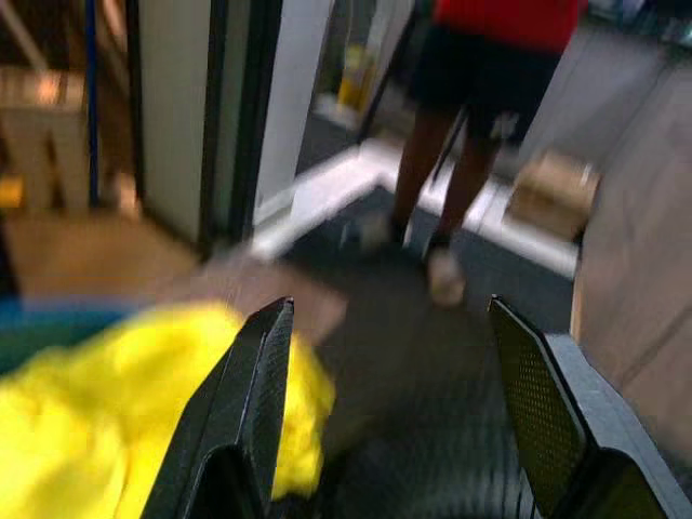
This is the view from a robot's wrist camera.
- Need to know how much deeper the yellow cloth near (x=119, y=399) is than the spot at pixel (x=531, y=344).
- 24.5 centimetres.
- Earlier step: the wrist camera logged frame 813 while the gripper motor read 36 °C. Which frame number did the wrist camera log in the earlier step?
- Frame 813
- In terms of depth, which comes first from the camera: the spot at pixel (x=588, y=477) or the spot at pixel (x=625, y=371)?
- The spot at pixel (x=588, y=477).
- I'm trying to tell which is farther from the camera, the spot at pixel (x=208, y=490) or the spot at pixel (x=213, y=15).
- The spot at pixel (x=213, y=15).
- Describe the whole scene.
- A blurry indoor view shows the two dark jaws of a gripper at the bottom, with bright yellow fabric on the left. Beyond them, a person in dark shorts and a red top stands on a dark floor, seen from behind or the side with the head out of view. A brown box sits near a white strip along the floor, and there are door-like panels on the left.
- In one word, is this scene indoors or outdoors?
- Indoors
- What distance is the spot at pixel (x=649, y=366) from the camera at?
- 80.4 centimetres.
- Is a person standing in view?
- Yes, a person is standing there.
